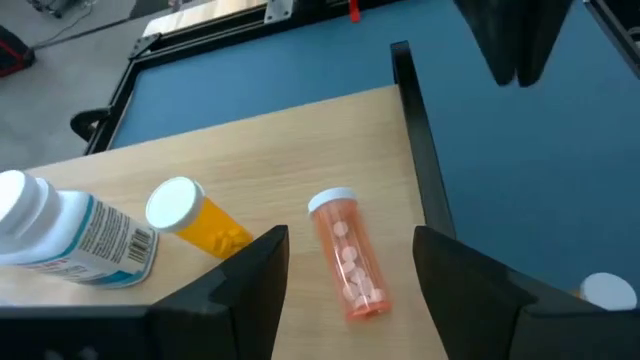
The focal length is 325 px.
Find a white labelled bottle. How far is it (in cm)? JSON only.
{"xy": [69, 230], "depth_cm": 15.2}
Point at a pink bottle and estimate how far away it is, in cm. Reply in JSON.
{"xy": [349, 262], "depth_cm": 16.0}
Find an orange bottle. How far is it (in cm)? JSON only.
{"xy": [195, 217], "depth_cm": 13.8}
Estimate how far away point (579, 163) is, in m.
0.303
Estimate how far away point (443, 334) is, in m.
0.086
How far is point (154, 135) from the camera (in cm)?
51.1
